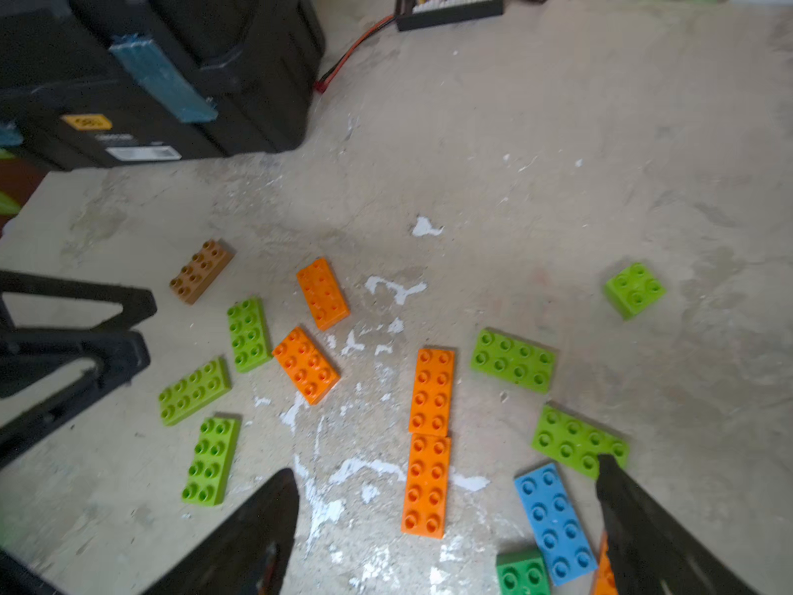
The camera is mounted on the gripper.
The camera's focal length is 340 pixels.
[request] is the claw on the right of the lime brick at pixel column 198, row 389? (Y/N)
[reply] Y
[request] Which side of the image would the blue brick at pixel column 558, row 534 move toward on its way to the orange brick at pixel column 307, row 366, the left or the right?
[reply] left
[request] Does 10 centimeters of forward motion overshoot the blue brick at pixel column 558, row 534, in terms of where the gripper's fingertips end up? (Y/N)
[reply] Y
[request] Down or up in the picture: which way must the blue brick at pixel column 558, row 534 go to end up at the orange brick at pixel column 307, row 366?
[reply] up
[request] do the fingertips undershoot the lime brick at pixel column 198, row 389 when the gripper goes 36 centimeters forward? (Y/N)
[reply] N
